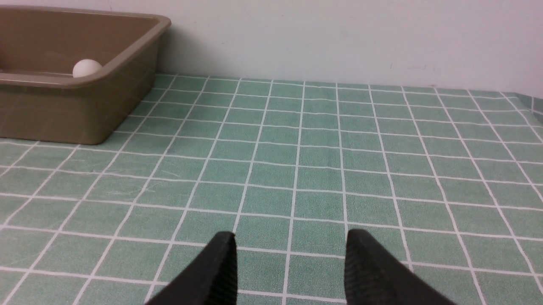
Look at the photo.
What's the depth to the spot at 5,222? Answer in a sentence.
In this image, the depth of the spot at 5,222 is roughly 0.322 m.
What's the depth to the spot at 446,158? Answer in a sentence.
In this image, the depth of the spot at 446,158 is roughly 0.425 m.
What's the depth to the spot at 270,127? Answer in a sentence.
In this image, the depth of the spot at 270,127 is roughly 0.464 m.
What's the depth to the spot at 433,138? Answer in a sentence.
In this image, the depth of the spot at 433,138 is roughly 0.459 m.
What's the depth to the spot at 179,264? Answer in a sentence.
In this image, the depth of the spot at 179,264 is roughly 0.293 m.
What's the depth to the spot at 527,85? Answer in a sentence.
In this image, the depth of the spot at 527,85 is roughly 0.561 m.
